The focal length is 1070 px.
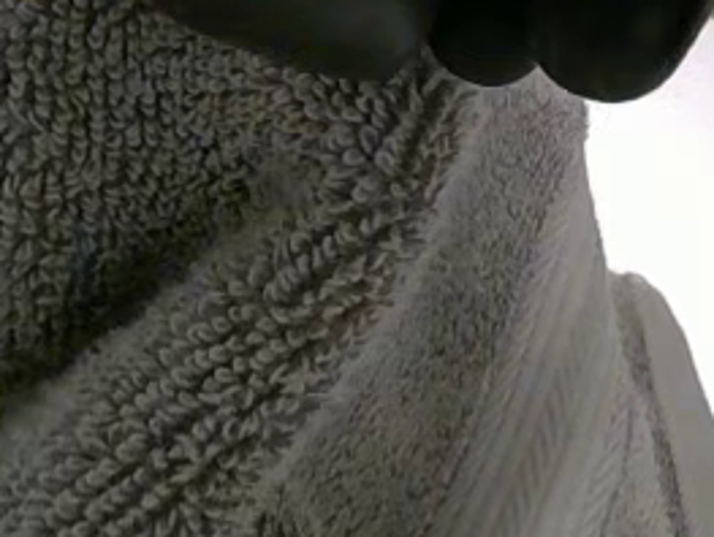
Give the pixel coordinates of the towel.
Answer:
[20,340]

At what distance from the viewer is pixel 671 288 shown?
1.213ft

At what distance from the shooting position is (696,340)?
0.355 meters

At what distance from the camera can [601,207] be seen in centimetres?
38.5

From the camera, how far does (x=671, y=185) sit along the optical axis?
0.427m

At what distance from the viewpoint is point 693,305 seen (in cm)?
37.0

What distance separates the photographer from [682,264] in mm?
386
